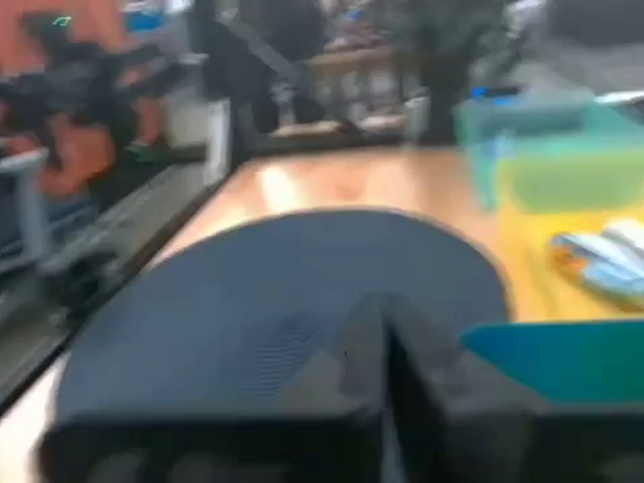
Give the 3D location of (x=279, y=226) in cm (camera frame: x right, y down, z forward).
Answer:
(-5.1, -1.9, 53.6)

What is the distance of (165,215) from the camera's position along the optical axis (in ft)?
2.047

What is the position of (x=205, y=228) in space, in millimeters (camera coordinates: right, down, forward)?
(-152, -17, 577)

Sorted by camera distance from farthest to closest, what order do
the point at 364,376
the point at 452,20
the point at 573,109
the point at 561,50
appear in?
1. the point at 561,50
2. the point at 573,109
3. the point at 452,20
4. the point at 364,376

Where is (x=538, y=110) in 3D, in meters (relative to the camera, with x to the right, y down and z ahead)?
(0.339, -0.205, 0.660)

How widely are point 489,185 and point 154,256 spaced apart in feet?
1.391

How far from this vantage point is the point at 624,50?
4611mm

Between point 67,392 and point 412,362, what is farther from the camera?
point 67,392

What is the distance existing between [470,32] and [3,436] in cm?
59.6

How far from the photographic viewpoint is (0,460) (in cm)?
29.5

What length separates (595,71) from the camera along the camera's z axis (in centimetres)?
418.0

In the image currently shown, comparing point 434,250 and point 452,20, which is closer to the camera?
point 434,250

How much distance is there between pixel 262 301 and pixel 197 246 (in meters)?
0.159

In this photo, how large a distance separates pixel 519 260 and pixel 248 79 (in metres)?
0.579

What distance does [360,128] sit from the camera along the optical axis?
29.68 inches

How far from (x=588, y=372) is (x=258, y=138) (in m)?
0.719

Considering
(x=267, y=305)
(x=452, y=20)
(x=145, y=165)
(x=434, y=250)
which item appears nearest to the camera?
(x=267, y=305)

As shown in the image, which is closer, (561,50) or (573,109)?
(573,109)

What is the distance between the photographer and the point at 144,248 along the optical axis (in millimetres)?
543

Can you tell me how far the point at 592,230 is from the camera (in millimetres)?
415

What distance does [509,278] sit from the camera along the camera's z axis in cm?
37.5

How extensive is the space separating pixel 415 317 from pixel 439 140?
26.78 inches

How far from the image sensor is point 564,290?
34.8 centimetres
